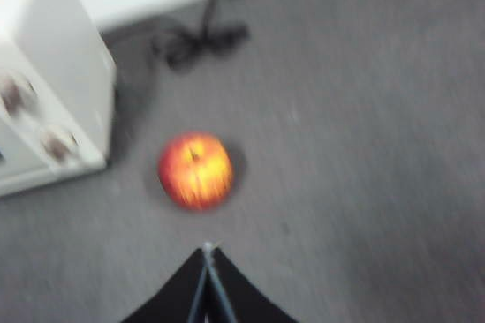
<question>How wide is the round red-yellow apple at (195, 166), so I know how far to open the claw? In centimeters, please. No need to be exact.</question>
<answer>My estimate is 7 centimeters.</answer>
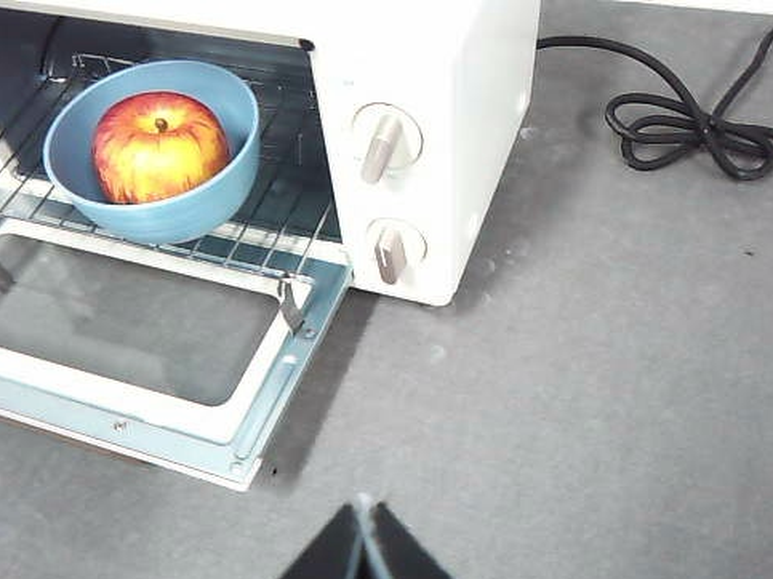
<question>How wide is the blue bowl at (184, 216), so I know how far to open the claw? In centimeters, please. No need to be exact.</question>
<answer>My estimate is 11 centimeters.</answer>
